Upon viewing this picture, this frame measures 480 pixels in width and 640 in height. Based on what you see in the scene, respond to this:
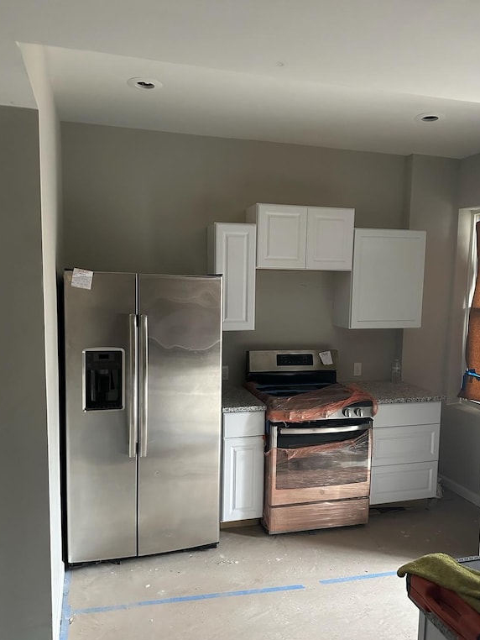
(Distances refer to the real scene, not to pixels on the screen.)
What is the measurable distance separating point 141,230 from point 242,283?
81 centimetres

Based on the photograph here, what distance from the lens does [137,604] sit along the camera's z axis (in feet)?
8.76

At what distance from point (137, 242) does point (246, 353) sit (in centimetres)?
112

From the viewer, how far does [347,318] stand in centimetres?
379

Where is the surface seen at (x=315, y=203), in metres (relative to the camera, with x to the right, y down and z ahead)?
(0.58, -0.89, 3.97)

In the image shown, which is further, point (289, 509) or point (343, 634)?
point (289, 509)

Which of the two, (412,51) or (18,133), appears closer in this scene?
(412,51)

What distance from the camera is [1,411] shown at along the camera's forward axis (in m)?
2.12

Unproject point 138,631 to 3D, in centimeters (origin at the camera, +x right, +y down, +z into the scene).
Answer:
(-49, 149, 246)

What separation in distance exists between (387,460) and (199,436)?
4.60 feet

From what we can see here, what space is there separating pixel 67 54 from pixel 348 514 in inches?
123

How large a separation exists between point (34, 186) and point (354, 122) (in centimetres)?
214

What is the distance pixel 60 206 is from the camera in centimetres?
331

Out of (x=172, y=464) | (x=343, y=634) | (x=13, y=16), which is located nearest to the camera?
(x=13, y=16)

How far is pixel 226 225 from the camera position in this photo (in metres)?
3.42

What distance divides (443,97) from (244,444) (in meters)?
2.27

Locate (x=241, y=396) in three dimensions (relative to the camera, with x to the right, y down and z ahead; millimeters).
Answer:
(9, 527, 3540)

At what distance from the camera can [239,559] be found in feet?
10.2

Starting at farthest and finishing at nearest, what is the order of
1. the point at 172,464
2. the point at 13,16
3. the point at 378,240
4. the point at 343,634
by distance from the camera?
the point at 378,240
the point at 172,464
the point at 343,634
the point at 13,16

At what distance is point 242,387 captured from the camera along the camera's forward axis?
3836mm

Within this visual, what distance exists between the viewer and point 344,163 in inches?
158

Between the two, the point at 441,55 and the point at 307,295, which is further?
the point at 307,295

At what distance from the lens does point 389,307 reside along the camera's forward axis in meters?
3.81
